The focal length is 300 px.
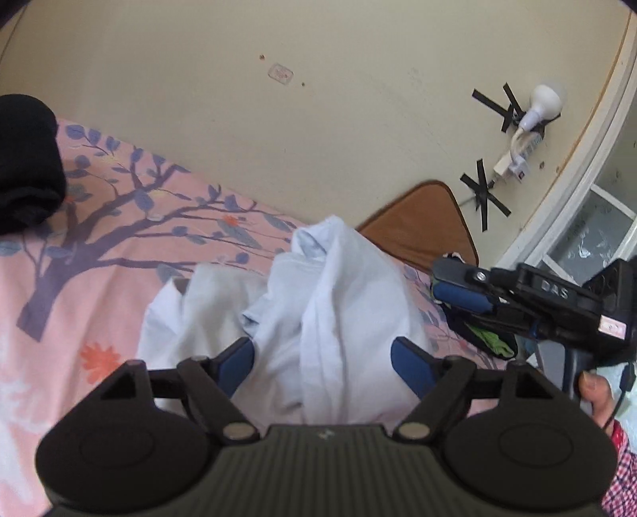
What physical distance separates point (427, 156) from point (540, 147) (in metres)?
0.376

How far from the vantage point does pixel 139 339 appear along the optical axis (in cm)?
16.9

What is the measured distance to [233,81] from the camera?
14.16 inches

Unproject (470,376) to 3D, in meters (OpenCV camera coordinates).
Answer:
(0.046, 0.034, 0.082)

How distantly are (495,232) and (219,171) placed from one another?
2.248 ft

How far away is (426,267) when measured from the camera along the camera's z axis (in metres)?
0.665

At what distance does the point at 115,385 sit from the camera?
0.068 metres

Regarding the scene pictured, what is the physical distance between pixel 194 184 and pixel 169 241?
0.550ft

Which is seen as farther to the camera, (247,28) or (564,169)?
(564,169)

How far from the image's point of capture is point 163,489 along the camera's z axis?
3.6cm

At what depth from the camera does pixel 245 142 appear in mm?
424

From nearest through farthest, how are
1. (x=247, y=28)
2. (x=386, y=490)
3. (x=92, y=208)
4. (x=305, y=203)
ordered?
(x=386, y=490) < (x=92, y=208) < (x=247, y=28) < (x=305, y=203)

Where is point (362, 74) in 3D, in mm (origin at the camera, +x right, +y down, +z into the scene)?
(59, -314, 400)

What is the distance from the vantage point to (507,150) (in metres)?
0.552

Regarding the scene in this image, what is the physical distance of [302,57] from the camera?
0.362 meters

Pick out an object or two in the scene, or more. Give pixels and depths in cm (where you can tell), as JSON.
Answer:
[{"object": "black garment", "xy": [28, 159]}, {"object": "brown cushion", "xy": [421, 227], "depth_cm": 60.0}, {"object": "pink flowered bedsheet", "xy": [120, 255], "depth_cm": 21.4}]

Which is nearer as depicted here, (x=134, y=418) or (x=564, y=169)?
(x=134, y=418)

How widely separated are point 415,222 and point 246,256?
38.4 centimetres
